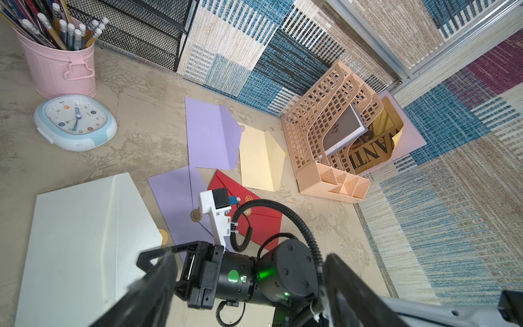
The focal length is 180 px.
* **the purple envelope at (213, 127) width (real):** 14.6 centimeters
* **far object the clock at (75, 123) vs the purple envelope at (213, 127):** The purple envelope
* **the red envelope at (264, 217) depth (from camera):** 47.8 centimeters
